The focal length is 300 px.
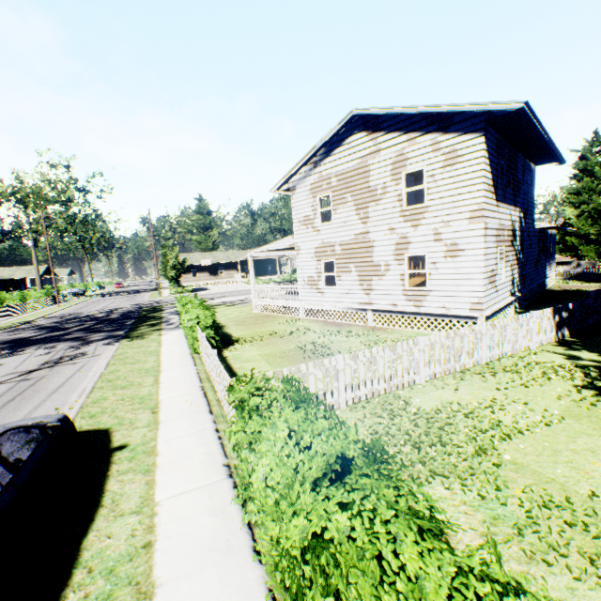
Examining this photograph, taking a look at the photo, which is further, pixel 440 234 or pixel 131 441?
pixel 440 234

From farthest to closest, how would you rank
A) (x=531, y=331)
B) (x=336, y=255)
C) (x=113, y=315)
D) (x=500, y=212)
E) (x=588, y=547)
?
(x=113, y=315) > (x=336, y=255) > (x=500, y=212) > (x=531, y=331) > (x=588, y=547)

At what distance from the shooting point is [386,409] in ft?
22.7

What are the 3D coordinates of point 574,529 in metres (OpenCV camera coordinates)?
(3.39, 2.83, 3.72)

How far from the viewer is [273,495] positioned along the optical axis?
2.74 metres

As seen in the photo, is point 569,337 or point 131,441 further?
point 569,337

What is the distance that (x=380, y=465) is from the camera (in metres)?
2.84

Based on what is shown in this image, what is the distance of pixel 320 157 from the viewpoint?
16000mm

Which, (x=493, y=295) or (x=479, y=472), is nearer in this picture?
(x=479, y=472)

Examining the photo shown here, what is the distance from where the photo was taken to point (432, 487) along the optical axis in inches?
178

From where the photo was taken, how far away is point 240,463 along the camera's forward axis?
4.30m

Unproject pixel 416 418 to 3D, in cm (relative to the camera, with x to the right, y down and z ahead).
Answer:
(246, 250, 639)

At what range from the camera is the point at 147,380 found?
9680 millimetres

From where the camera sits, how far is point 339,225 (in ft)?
51.8

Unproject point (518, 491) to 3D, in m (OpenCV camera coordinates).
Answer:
(3.16, 2.76, 4.34)

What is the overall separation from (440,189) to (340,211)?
506cm

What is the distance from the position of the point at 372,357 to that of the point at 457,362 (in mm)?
3066

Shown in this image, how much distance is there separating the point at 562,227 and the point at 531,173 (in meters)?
3.86

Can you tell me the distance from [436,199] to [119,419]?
42.7 feet

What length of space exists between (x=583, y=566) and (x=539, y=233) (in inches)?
854

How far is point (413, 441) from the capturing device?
5625 mm

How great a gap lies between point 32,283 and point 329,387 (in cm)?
9898

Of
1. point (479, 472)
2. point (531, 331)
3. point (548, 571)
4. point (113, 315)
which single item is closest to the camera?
point (548, 571)
